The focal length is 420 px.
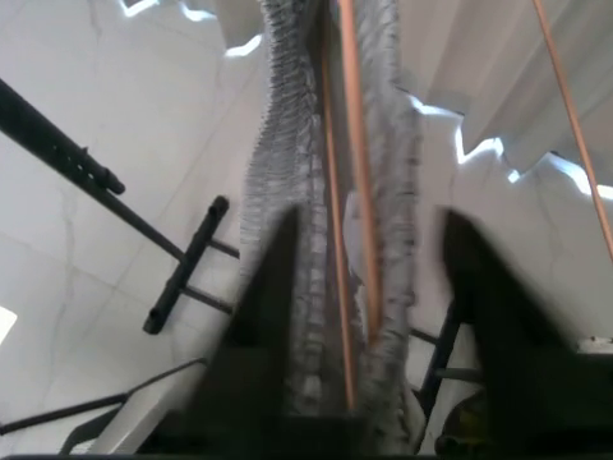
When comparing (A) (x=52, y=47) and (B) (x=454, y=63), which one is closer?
(B) (x=454, y=63)

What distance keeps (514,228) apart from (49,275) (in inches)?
52.00

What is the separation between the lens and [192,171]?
1.269m

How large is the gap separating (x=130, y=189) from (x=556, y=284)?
4.136 ft

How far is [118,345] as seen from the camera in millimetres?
1125

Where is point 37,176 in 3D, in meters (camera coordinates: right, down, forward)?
(-0.782, -0.155, 1.275)

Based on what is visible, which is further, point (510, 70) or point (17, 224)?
point (17, 224)

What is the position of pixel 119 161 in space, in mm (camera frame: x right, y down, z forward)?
(-555, -204, 1286)

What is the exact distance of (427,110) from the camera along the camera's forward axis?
130.9 centimetres

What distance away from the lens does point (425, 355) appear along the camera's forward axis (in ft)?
3.577

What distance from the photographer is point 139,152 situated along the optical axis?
1292 millimetres

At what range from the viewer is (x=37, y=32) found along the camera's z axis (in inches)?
56.03

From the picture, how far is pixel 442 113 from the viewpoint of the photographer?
130.5 centimetres

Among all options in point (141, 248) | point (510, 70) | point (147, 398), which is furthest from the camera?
point (141, 248)

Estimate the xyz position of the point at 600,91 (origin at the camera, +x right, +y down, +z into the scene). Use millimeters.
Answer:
(672, -317, 894)

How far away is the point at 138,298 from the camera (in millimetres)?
1160

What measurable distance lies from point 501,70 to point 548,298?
638 millimetres

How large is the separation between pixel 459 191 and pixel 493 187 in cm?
11.0

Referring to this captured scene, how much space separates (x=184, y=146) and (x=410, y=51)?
72.1cm

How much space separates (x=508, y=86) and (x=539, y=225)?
43.2 cm

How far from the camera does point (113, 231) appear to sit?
1217 millimetres

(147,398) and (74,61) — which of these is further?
(74,61)

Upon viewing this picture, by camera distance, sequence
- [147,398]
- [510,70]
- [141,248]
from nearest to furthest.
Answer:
1. [147,398]
2. [510,70]
3. [141,248]
